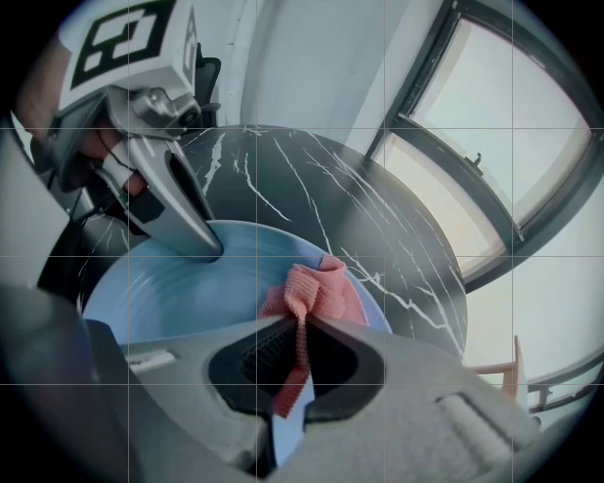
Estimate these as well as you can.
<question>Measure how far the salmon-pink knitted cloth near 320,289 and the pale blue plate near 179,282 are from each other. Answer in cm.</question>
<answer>12.0</answer>
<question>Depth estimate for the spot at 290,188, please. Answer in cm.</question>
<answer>21.9</answer>
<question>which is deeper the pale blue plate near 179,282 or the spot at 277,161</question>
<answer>spot at 277,161</answer>
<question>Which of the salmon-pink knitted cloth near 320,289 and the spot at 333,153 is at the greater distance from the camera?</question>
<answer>spot at 333,153</answer>
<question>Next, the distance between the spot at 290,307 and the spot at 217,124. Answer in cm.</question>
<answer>102.9</answer>
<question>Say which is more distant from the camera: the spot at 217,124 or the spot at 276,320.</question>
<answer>spot at 217,124</answer>
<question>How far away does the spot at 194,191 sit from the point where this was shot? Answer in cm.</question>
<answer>10.1</answer>
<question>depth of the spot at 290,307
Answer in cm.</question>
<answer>10.3</answer>
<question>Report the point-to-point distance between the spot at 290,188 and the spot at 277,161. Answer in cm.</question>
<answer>9.7</answer>
